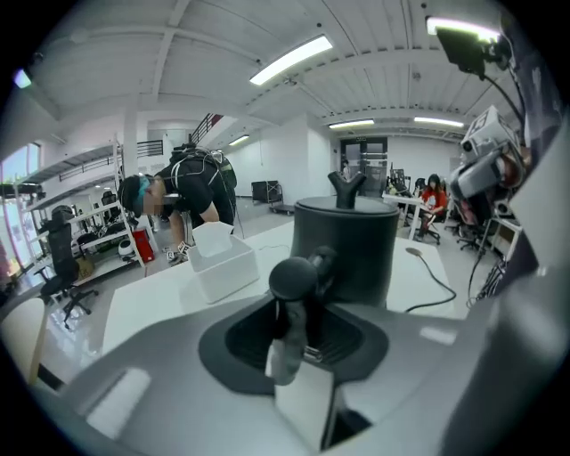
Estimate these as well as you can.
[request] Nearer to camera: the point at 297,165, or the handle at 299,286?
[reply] The handle at 299,286.
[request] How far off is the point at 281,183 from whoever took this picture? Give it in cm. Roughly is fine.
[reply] About 404 centimeters.
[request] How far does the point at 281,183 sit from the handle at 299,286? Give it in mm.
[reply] About 4210 millimeters.
